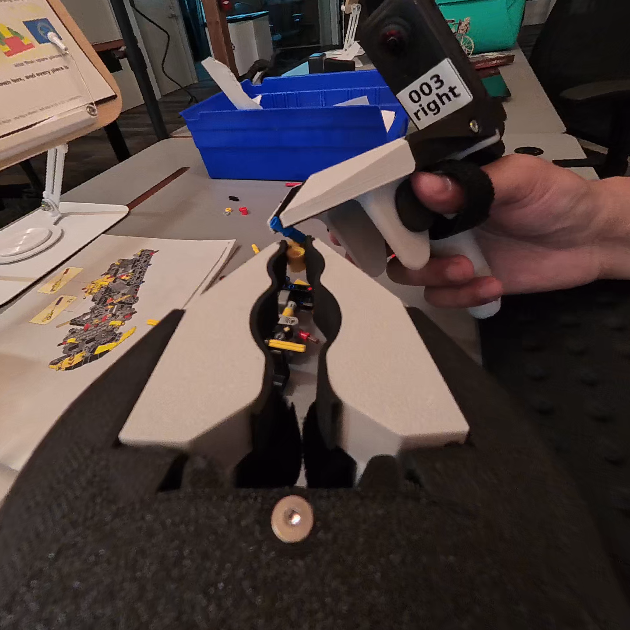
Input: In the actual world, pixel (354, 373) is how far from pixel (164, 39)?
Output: ~6139 mm.
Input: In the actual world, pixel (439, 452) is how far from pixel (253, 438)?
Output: ~36 mm.
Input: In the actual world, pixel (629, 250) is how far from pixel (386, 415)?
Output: ~245 mm.
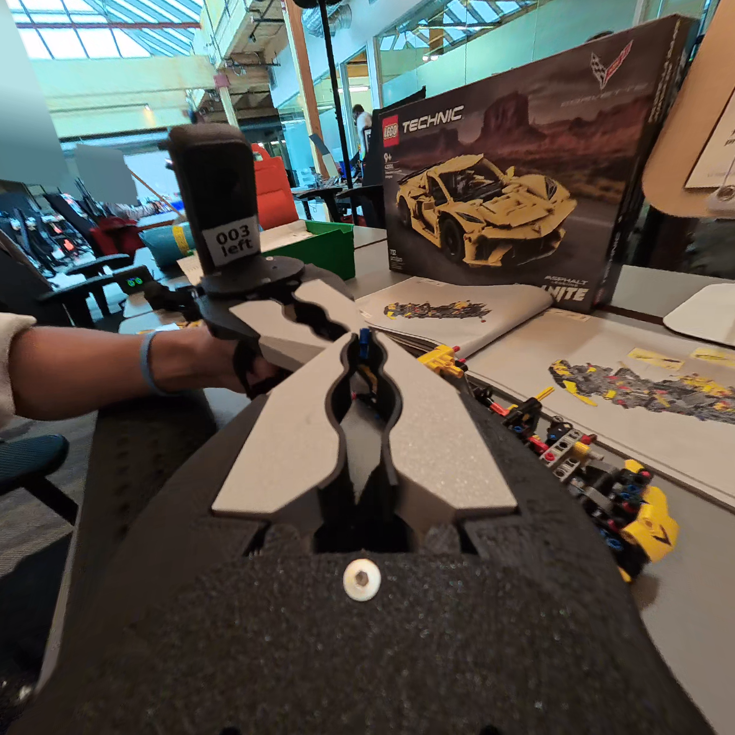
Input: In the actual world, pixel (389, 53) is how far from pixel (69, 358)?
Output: ~6521 mm.
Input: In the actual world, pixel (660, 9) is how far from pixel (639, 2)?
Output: ~335 mm.
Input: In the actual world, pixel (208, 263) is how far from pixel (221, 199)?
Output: ~48 mm.
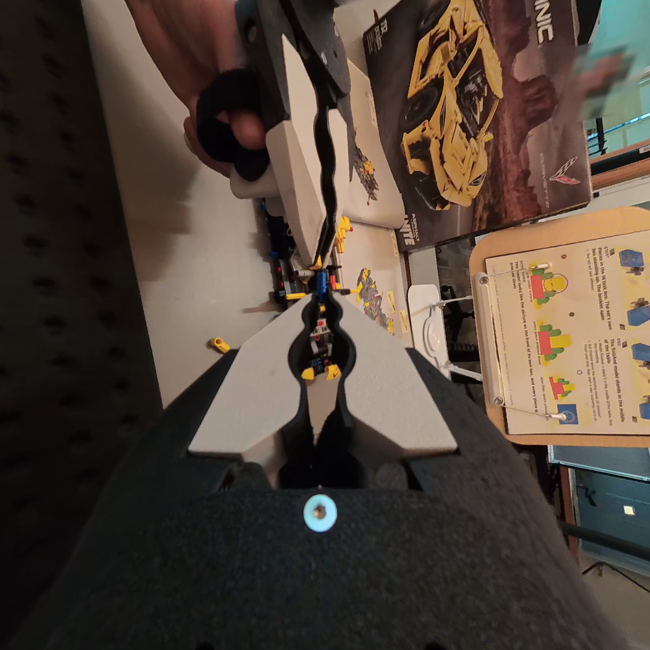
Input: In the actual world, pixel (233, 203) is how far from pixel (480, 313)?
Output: ~389 mm.
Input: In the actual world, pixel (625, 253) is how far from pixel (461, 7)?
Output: ~417 mm.
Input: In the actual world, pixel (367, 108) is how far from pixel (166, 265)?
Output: ~455 mm.
